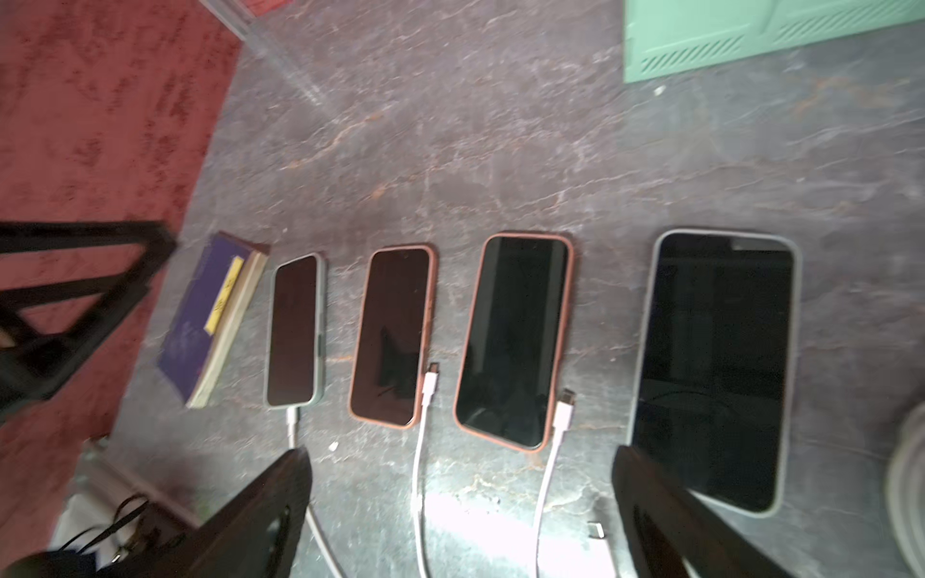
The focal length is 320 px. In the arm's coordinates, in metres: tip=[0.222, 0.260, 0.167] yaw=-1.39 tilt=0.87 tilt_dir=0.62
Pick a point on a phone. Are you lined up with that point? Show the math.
Phone: pixel (718, 354)
Where the gripper would land if it went straight down: (557, 424)
Gap right in the picture ~ 0.099 m
Gap up in the picture ~ 0.042 m
Picture right, in the arm's axes = (cos(yaw), sin(yaw)) = (cos(-1.39), sin(-1.39)) = (0.180, -0.984)
Picture up, in the arm's axes = (-sin(yaw), cos(yaw)) = (0.984, 0.180)
Move = gap right * picture right + gap up * picture up = 0.099 * (0.180, -0.984) + 0.042 * (0.984, 0.180) = (0.059, -0.090) m
Goal = tip + move = (0.222, 0.260) + (0.059, -0.090) = (0.281, 0.170) m
Distance to move = sqrt(0.059**2 + (-0.090)**2) = 0.108 m
Lined up (within 0.02 m)? 0.108 >= 0.02, so no
